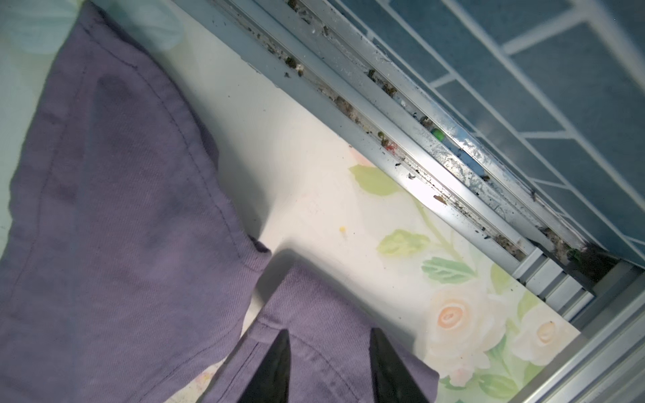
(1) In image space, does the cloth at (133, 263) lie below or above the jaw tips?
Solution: above
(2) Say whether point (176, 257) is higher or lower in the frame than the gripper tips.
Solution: higher
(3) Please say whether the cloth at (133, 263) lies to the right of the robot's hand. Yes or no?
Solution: no
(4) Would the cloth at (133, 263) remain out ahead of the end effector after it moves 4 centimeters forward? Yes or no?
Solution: yes
